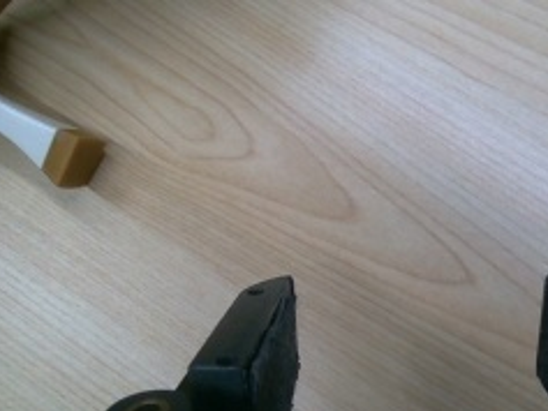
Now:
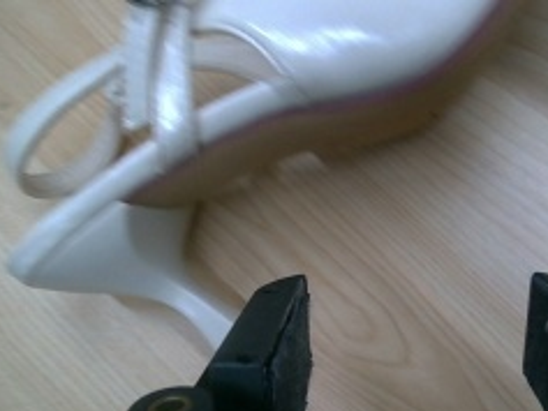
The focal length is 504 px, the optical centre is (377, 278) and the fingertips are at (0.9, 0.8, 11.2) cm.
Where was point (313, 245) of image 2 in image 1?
[141, 56]
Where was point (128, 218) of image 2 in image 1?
out of view
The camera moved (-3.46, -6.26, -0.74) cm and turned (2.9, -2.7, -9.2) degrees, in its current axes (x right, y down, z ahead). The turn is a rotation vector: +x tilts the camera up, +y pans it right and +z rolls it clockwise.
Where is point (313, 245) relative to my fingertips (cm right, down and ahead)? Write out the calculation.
Match in image 1: (141, 56)
Lens distortion: small
Corrected for the turn = (141, 56) rotated by (-2.9, 2.7, 9.2) degrees = (209, 58)
Parallax in y = 58 − 245 = -187 px
Pixels from centre = 58 − 278 = -220 px
Depth = (focal length × move down − pixels from centre × move ahead) ÷ parallax = (504 × (-6.26) − (-220) × (-0.74)) ÷ (-187) = (-3155.04 − 162.8) ÷ (-187) = -3317.84 ÷ (-187) = 17.7 cm
Right of the camera = (x − centre x) × depth ÷ focal length = (313 − 377) × 17.7 ÷ 504 = -2.2 cm
Down from the camera = (y − centre y) × depth ÷ focal length = (245 − 278) × 17.7 ÷ 504 = -1.2 cm
Offset = (right, down, depth) − fingertips = (-2.2, -1.2, 17.7) − (0.9, 0.8, 11.2) = (-3.1, -2.0, 6.5) cm
Between the fingers? no
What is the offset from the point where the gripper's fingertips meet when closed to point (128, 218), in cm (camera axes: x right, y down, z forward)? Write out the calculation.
Match in image 1: out of view, so can't triangulate
Estimated depth ≈ 13.2 cm
Right of the camera = (x − centre x) × depth ÷ focal length = (128 − 377) × 13.2 ÷ 504 = -6.5 cm
Down from the camera = (y − centre y) × depth ÷ focal length = (218 − 278) × 13.2 ÷ 504 = -1.6 cm
Offset = (right, down, depth) − fingertips = (-6.5, -1.6, 13.2) − (0.9, 0.8, 11.2) = (-7.4, -2.4, 2.0) cm
Between the fingers? no
